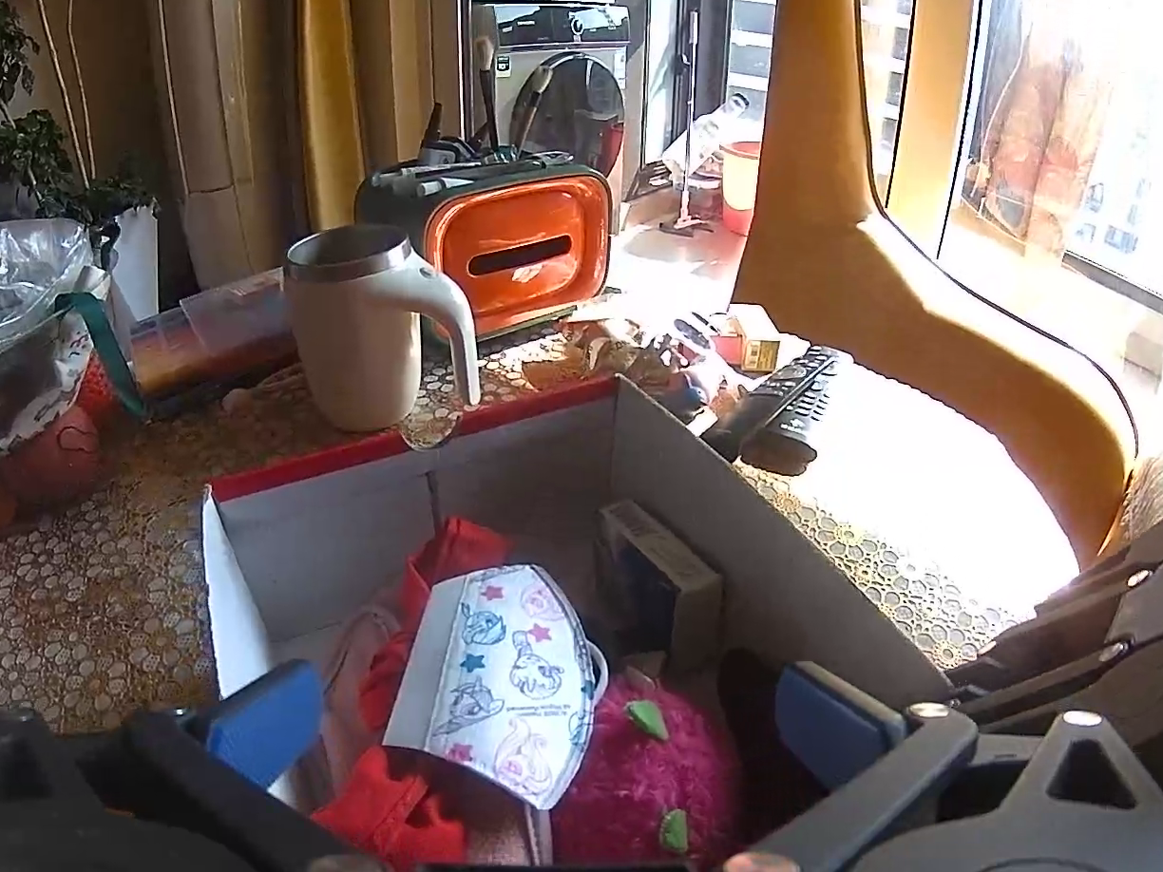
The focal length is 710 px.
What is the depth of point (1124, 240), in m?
1.604
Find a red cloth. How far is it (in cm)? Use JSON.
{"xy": [388, 809], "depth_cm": 18.1}
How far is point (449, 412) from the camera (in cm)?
49.8
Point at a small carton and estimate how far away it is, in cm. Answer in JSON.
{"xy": [662, 595], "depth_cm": 29.7}
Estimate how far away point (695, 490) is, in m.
0.302
